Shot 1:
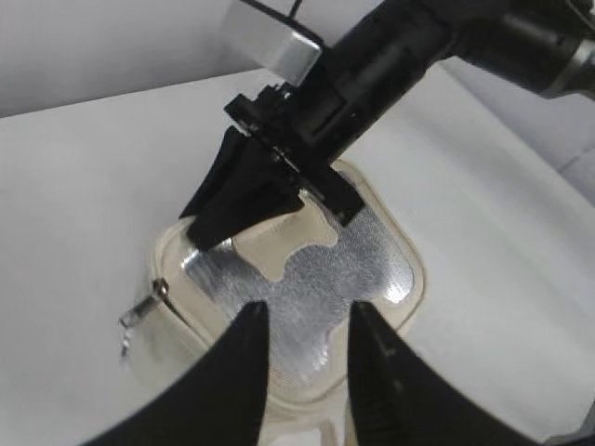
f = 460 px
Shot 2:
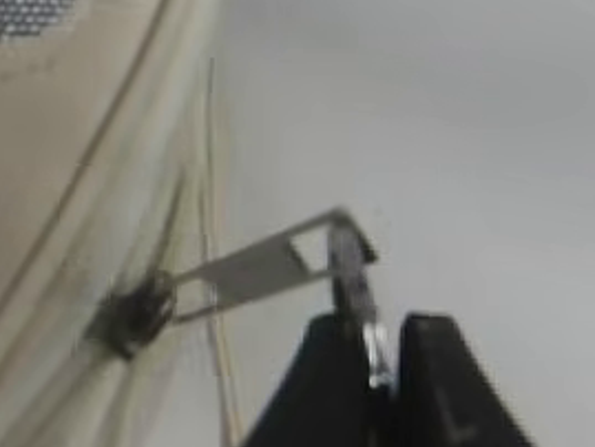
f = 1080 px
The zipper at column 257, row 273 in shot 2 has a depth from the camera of 11.0 inches.
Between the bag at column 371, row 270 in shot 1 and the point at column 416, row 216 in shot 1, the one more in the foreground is the bag at column 371, row 270 in shot 1.
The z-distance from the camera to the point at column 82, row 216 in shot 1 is 17.0 inches.
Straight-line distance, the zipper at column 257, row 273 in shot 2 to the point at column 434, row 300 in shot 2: 1.8 inches.
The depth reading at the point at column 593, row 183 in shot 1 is 30.6 inches.
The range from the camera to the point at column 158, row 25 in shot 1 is 21.3 inches.
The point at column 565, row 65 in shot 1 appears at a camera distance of 10.4 inches.
